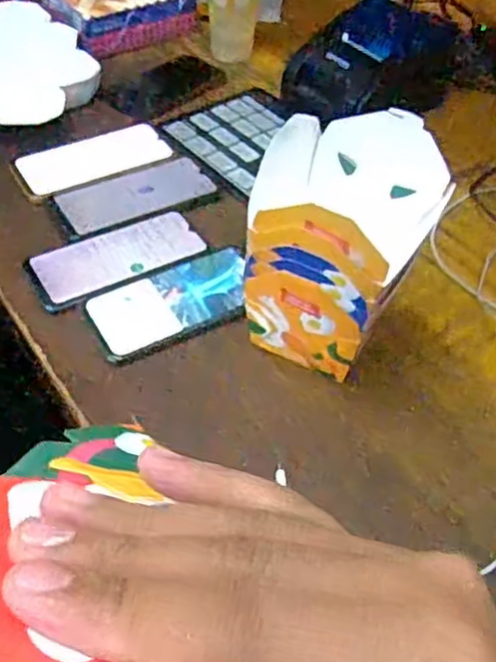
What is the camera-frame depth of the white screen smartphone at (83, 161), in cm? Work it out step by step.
Edges: (23, 182), (162, 138)
Actual size across the view ≈ 15.9 cm
Size in the image = √((162 − 23)² + (182 − 138)²) = 146 px
Focal length ≈ 700 px
Depth = focal length × actual size / size in the image = 700 × 15.9 / 146 = 76.2 cm
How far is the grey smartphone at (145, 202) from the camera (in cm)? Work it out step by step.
Edges: (63, 218), (206, 175)
Actual size across the view ≈ 15.5 cm
Size in the image = √((206 − 63)² + (218 − 175)²) = 149 px
Depth = focal length × actual size / size in the image = 700 × 15.5 / 149 = 72.8 cm
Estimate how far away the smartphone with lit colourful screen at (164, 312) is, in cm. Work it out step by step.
Edges: (90, 320), (244, 261)
Actual size across the view ≈ 14.7 cm
Size in the image = √((244 − 90)² + (320 − 261)²) = 165 px
Depth = focal length × actual size / size in the image = 700 × 14.7 / 165 = 62.4 cm
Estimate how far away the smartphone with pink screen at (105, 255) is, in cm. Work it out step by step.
Edges: (37, 289), (193, 229)
Actual size across the view ≈ 15.6 cm
Size in the image = √((193 − 37)² + (289 − 229)²) = 167 px
Depth = focal length × actual size / size in the image = 700 × 15.6 / 167 = 65.4 cm
